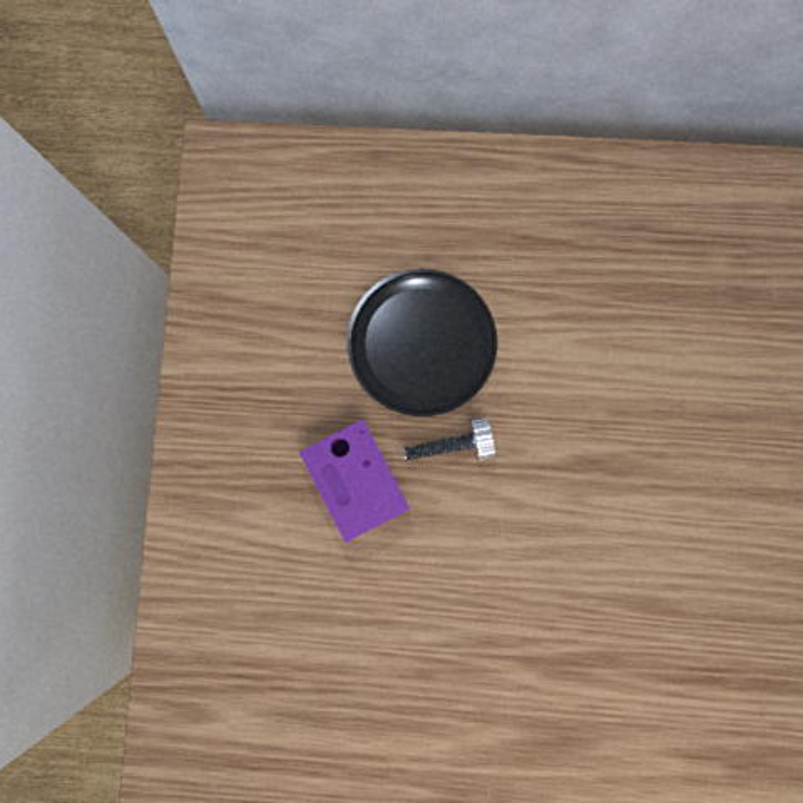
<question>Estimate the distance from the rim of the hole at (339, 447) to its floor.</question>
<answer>1.6 in</answer>
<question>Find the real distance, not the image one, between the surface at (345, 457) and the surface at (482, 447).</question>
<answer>6.1 in</answer>
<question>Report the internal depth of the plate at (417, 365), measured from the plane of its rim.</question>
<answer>0.4 in</answer>
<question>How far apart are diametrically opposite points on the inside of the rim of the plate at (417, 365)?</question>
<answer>6.7 in</answer>
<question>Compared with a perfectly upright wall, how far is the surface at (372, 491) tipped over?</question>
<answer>90 degrees</answer>
